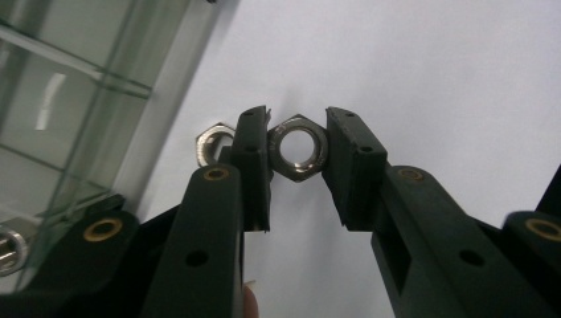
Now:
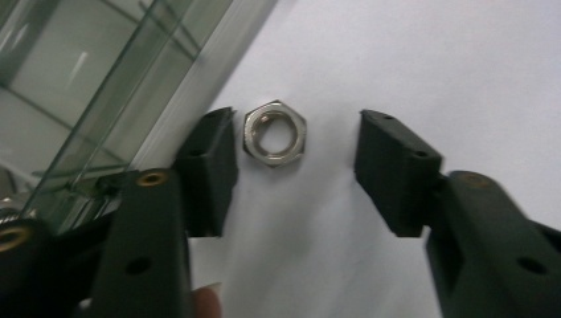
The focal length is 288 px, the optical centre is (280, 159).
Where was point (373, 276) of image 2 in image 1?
[322, 248]
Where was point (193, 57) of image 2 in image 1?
[147, 96]
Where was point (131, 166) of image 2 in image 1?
[112, 191]
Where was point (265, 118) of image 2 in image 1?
[211, 140]
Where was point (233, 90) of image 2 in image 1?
[185, 117]
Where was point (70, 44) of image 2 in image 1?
[42, 98]
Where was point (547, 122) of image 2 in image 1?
[443, 105]
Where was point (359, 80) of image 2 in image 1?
[287, 93]
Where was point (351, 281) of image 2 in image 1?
[305, 255]
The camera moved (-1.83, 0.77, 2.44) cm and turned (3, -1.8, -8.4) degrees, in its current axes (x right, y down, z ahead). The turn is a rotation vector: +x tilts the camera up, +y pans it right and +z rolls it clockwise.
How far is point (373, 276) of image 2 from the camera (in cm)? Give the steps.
Same point in image 1: (322, 248)
Lens distortion: small
With the camera's turn undone = (322, 248) rotated by (-3, 1.8, 8.4) degrees = (317, 271)
Parallax in x = 317 - 373 = -56 px
Pixels from centre = 317 - 280 = 37 px
Depth = (focal length * move right - pixels from centre * move ahead) / parallax = (288 * (-1.83) - 37 * 2.44) / (-56) = (-527.04 - 90.28) / (-56) = -617.32 / (-56) = 11.0 cm
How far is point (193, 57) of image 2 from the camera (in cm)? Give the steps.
Same point in image 1: (147, 96)
Lens distortion: small
With the camera's turn undone = (147, 96) rotated by (-3, 1.8, 8.4) degrees = (168, 95)
Parallax in y = 95 - 57 = 38 px
Pixels from centre = 95 - 159 = -64 px
Depth = (focal length * move down - pixels from centre * move ahead) / parallax = (288 * 0.77 - (-64) * 2.44) / 38 = (221.76 - (-156.16)) / 38 = 377.92 / 38 = 9.9 cm
